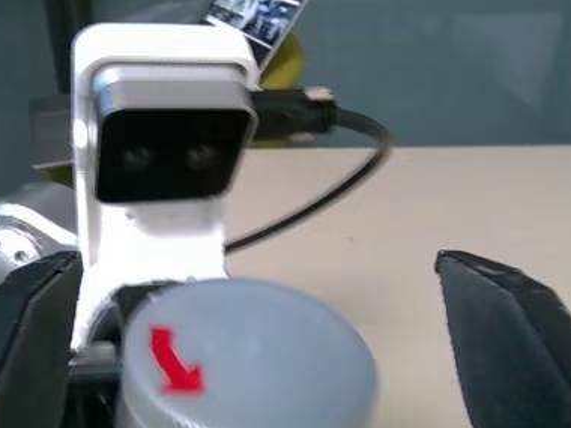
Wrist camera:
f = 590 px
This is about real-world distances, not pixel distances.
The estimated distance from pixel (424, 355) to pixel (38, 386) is 335 millimeters.
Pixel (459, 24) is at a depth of 1136 millimeters.
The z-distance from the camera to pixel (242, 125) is 174 millimeters.
